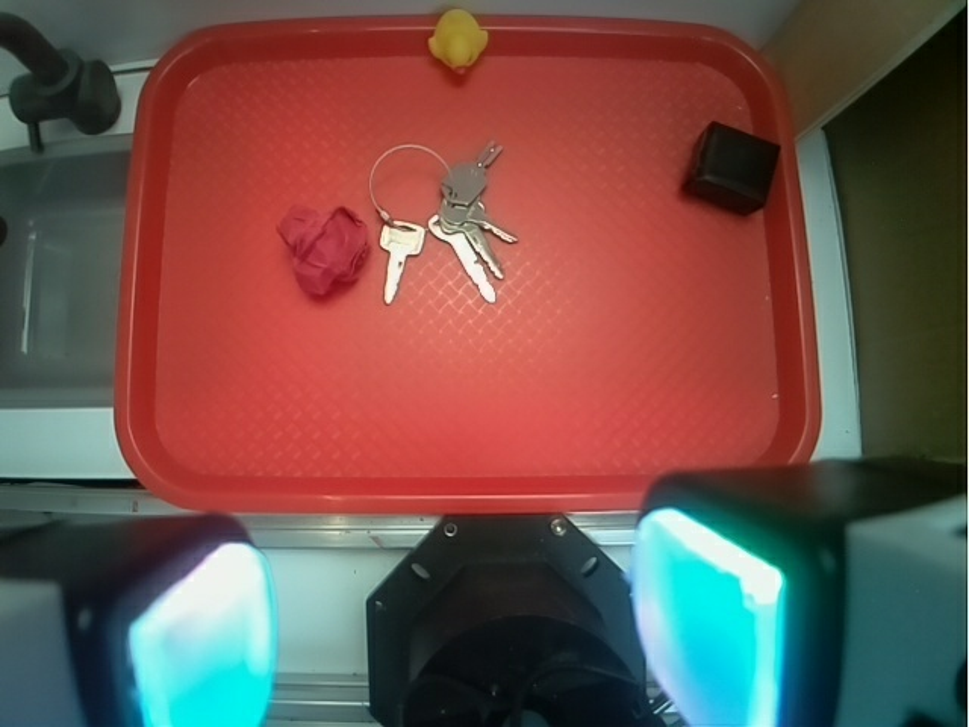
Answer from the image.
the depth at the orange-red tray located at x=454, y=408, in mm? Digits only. 292
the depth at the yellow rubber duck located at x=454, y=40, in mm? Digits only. 294
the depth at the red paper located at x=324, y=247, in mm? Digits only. 268
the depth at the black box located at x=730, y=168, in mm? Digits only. 287
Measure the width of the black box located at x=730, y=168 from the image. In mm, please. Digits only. 50
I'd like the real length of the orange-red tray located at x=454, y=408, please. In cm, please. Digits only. 40.8
